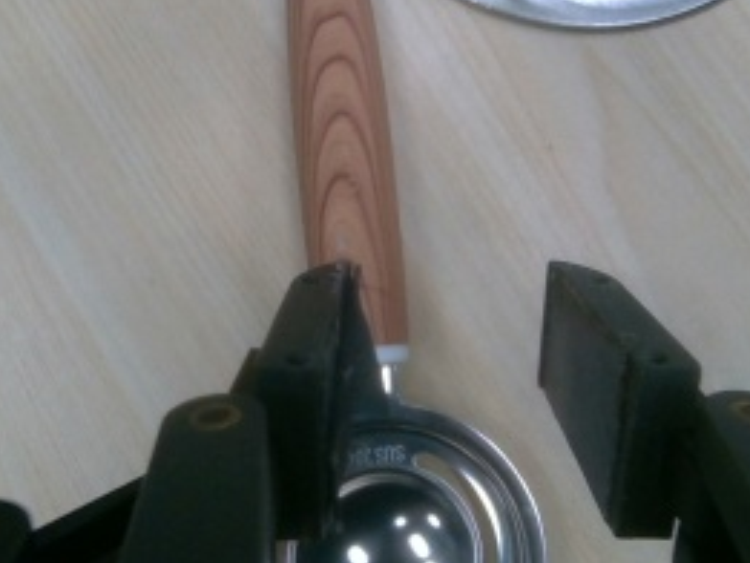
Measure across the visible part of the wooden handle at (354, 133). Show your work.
True size ~ 2.2 cm
Opposite edges: (298, 139), (389, 130)
Apparent size = sqrt((389 - 298)**2 + (139 - 130)**2) = 91 px
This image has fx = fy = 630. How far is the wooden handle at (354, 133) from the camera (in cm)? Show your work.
Distance = focal length * true size / apparent size = 630 * 2.2 / 91 = 15.2 cm
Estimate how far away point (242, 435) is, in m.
0.064
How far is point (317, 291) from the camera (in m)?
0.088
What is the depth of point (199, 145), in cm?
16.5
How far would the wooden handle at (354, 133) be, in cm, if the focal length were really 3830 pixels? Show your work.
Distance = focal length * true size / apparent size = 3830 * 2.2 / 91 = 92.6 cm
